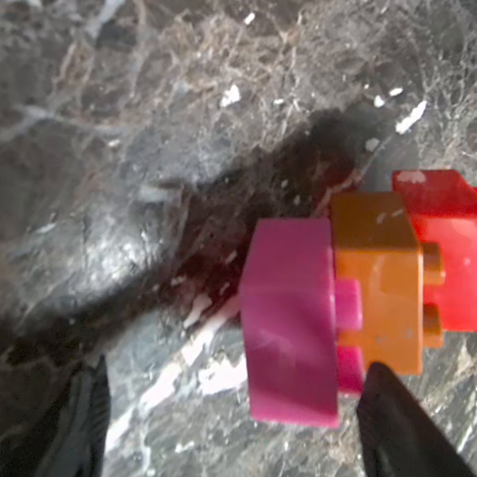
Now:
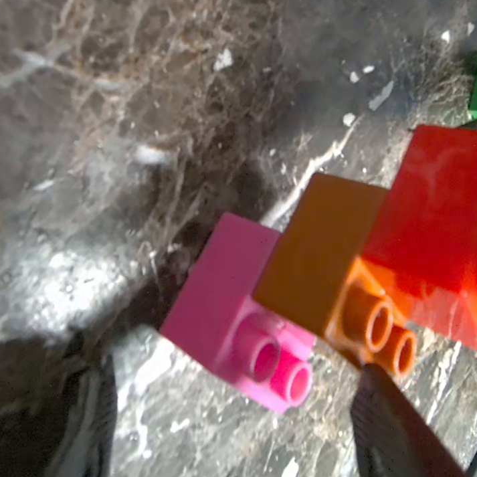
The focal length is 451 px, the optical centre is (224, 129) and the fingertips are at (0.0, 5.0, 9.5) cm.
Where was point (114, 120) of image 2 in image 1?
[115, 163]
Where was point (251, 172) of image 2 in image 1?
[261, 204]
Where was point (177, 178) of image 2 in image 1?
[181, 214]
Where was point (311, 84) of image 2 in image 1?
[328, 112]
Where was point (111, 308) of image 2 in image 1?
[113, 337]
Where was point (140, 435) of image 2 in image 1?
[143, 455]
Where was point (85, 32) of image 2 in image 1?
[85, 82]
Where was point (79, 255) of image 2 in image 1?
[81, 291]
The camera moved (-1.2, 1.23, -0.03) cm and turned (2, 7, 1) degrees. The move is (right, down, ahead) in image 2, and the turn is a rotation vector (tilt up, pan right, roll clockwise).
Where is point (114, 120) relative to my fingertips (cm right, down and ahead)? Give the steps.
Match in image 1: (115, 163)
Lens distortion: small
Without the rotation = (115, 163) rotated by (-2, -7, -1) degrees = (55, 183)
Parallax in y = 183 − 120 = 63 px
Pixels from centre = 183 − 129 = 54 px
Depth = (focal length × move down − pixels from centre × move ahead) ÷ parallax = (451 × 1.23 − 54 × (-0.03)) ÷ 63 = (554.73 − (-1.62)) ÷ 63 = 556.35 ÷ 63 = 8.8 cm
Right of the camera = (x − centre x) × depth ÷ focal length = (114 − 224) × 8.8 ÷ 451 = -2.1 cm
Down from the camera = (y − centre y) × depth ÷ focal length = (120 − 129) × 8.8 ÷ 451 = -0.2 cm
Offset = (right, down, depth) − fingertips = (-2.1, -0.2, 8.8) − (0.0, 5.0, 9.5) = (-2.1, -5.2, -0.7) cm
Would the fingertips close on that exact spot? no
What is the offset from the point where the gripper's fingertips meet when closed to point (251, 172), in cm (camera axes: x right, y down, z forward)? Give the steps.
Match in image 1: (261, 204)
Lens distortion: small
Without the rotation = (261, 204) rotated by (-2, -7, -1) degrees = (207, 220)
Parallax in y = 220 − 172 = 48 px
Pixels from centre = 220 − 129 = 91 px
Depth = (focal length × move down − pixels from centre × move ahead) ÷ parallax = (451 × 1.23 − 91 × (-0.03)) ÷ 48 = (554.73 − (-2.73)) ÷ 48 = 557.46 ÷ 48 = 11.6 cm
Right of the camera = (x − centre x) × depth ÷ focal length = (251 − 224) × 11.6 ÷ 451 = 0.7 cm
Down from the camera = (y − centre y) × depth ÷ focal length = (172 − 129) × 11.6 ÷ 451 = 1.1 cm
Offset = (right, down, depth) − fingertips = (0.7, 1.1, 11.6) − (0.0, 5.0, 9.5) = (0.7, -3.9, 2.1) cm
Would the fingertips close on that exact spot? no
